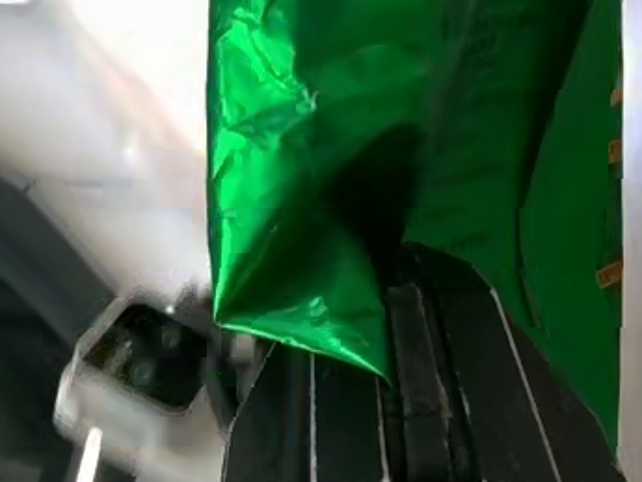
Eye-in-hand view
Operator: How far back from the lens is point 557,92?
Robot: It's 11.6 centimetres away.
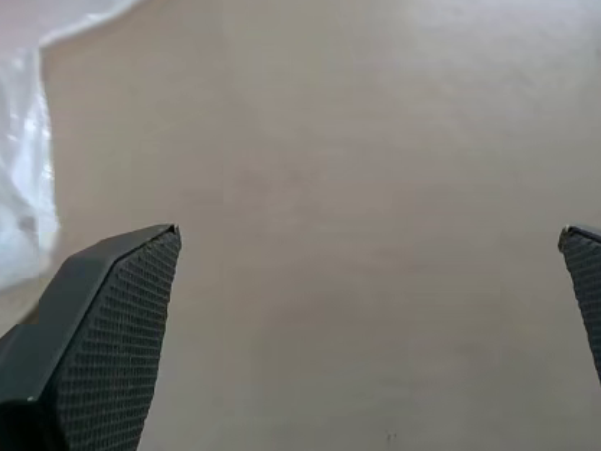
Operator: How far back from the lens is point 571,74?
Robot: It's 17.3 centimetres away.
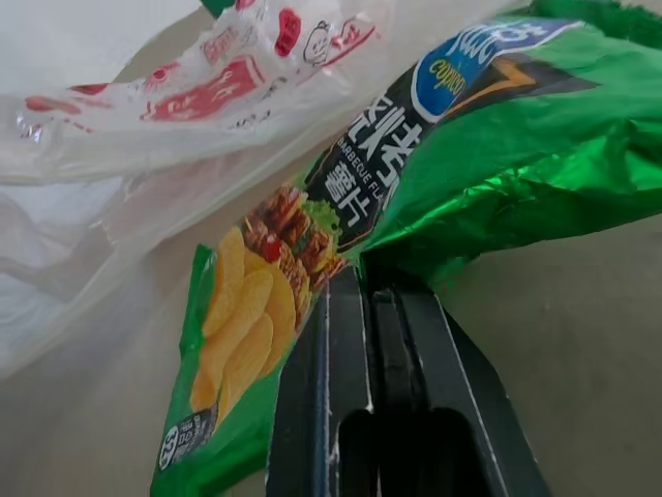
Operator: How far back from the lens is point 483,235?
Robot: It's 7.4 centimetres away.
